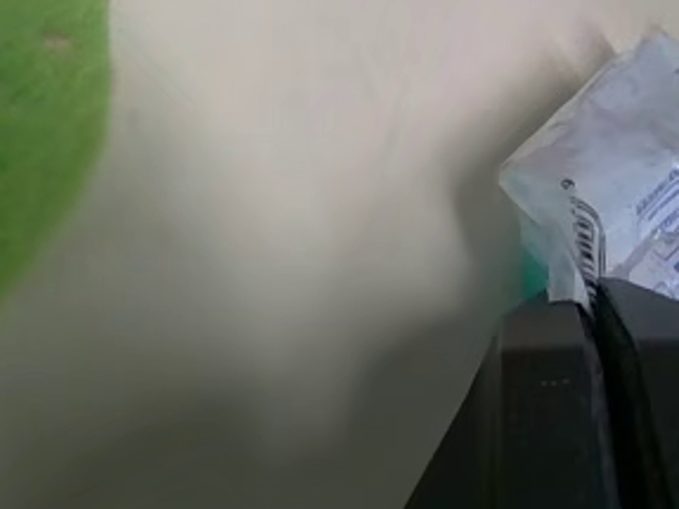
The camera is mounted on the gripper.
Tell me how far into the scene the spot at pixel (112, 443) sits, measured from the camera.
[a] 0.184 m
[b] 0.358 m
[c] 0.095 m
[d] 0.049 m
c
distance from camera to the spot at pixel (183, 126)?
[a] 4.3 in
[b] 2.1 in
a
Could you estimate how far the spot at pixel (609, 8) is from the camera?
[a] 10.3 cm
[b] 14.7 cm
b
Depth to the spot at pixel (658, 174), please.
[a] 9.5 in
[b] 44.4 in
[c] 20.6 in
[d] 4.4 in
d
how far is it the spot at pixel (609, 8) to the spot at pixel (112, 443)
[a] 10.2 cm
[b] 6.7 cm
a
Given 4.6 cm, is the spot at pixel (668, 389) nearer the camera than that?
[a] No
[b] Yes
a
